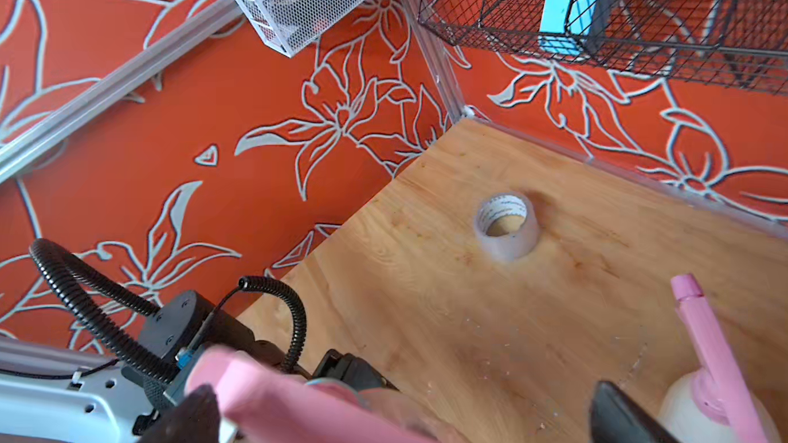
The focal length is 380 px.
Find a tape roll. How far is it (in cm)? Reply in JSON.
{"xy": [507, 243], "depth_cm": 55.4}
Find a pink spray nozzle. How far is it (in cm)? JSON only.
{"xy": [729, 396], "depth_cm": 22.4}
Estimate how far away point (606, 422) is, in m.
0.09
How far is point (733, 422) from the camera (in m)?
0.22
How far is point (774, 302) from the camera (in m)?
0.40
